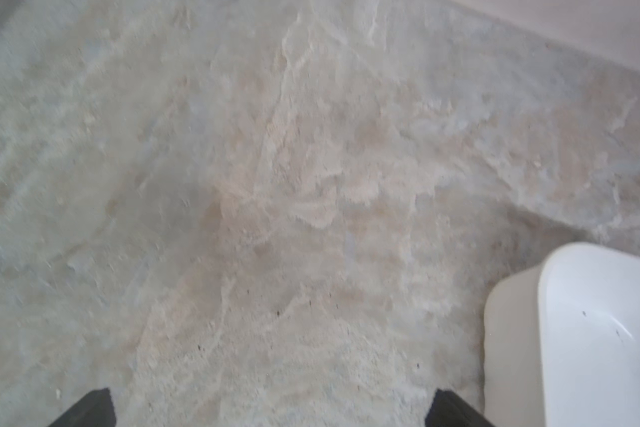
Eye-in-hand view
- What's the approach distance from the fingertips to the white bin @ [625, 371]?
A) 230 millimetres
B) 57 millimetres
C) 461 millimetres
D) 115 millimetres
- D) 115 millimetres
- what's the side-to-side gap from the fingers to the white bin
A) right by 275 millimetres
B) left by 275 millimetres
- A) right by 275 millimetres
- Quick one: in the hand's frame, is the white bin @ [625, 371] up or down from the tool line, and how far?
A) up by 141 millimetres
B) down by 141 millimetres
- B) down by 141 millimetres
